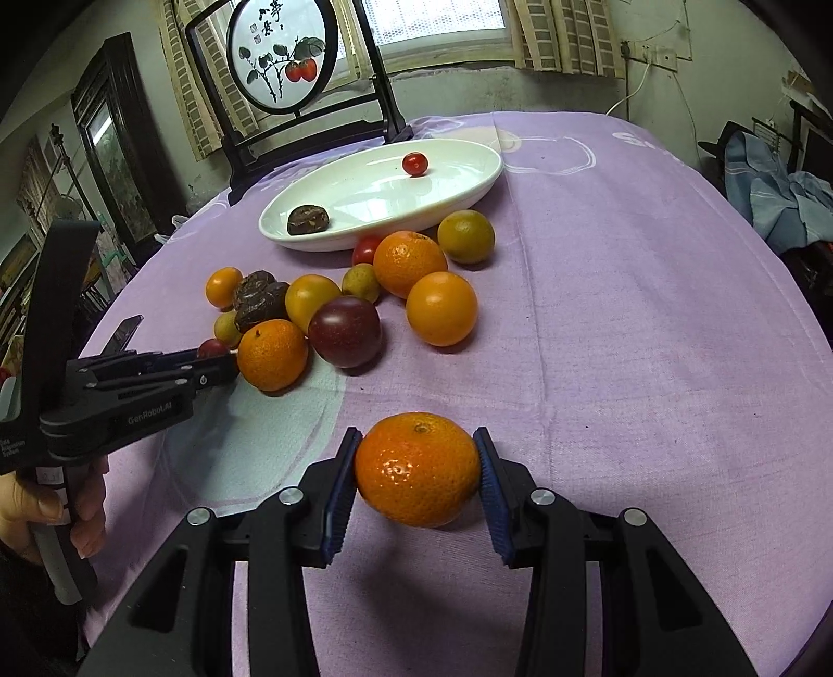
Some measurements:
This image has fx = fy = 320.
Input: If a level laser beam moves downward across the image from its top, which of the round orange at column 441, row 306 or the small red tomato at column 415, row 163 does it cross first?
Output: the small red tomato
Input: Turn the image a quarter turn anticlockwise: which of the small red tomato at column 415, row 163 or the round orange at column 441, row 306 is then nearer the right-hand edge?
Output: the round orange
